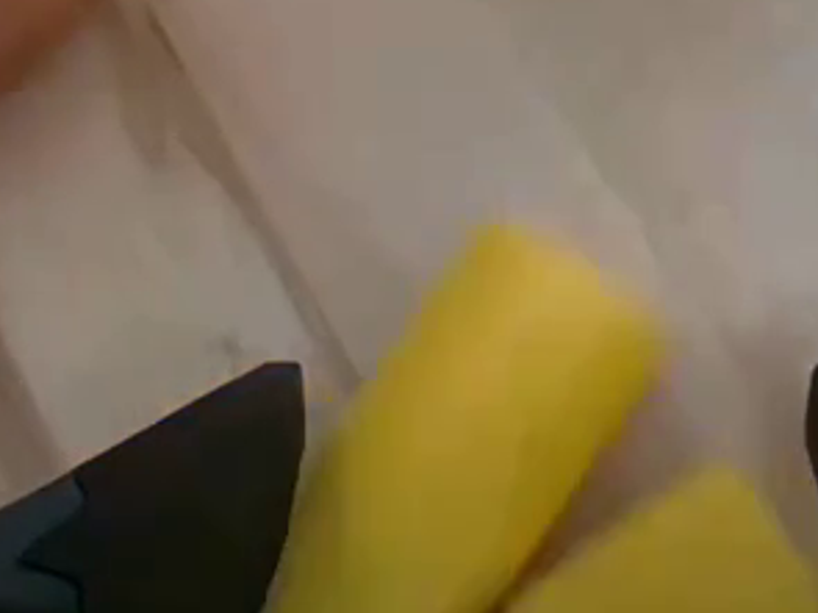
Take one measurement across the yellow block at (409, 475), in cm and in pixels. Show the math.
Actual size ≈ 2.7 cm
Edges: (342, 430), (528, 556)
Size in the image = √((528 − 342)² + (556 − 430)²) = 225 px
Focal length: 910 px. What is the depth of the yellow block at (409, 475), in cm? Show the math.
Distance = focal length × actual size ÷ size in the image = 910 × 2.7 ÷ 225 = 10.9 cm
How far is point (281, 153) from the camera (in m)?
0.143
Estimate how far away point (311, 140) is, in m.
0.143
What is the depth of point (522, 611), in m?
0.096
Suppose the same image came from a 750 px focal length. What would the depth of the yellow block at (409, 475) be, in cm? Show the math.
Distance = focal length × actual size ÷ size in the image = 750 × 2.7 ÷ 225 = 9.0 cm
